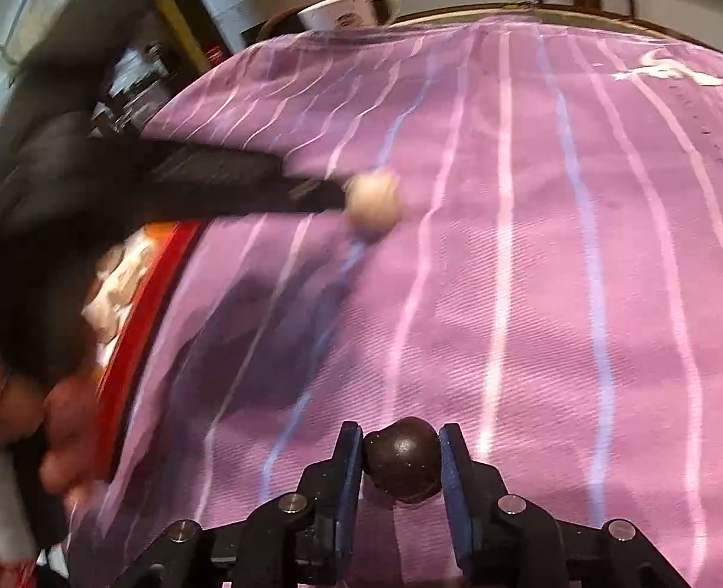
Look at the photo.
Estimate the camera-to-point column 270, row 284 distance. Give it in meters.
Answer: Maybe 0.216 m.
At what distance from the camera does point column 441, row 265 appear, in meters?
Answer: I'd estimate 0.178 m.
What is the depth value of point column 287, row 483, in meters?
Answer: 0.138 m or so.
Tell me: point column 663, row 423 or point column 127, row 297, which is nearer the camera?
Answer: The closer one is point column 663, row 423.
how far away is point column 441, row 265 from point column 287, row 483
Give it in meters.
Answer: About 0.124 m apart.
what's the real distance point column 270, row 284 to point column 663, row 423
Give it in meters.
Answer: 0.212 m or so.
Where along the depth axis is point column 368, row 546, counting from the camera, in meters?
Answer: Its depth is about 0.112 m.
